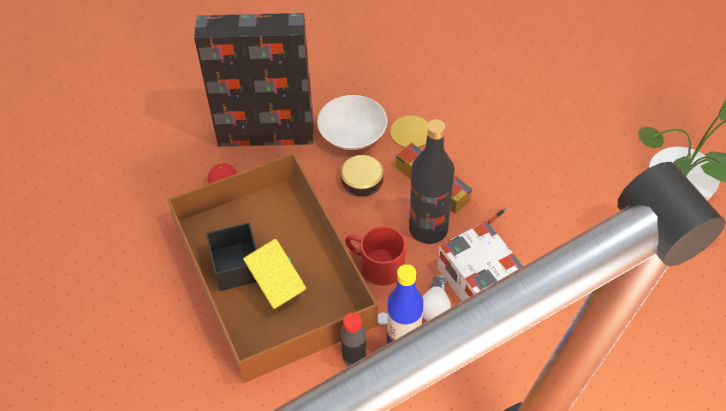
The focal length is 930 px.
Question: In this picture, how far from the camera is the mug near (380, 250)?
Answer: 1.78 meters

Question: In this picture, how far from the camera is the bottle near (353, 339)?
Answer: 1.56 meters

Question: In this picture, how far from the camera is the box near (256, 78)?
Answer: 1.78 meters

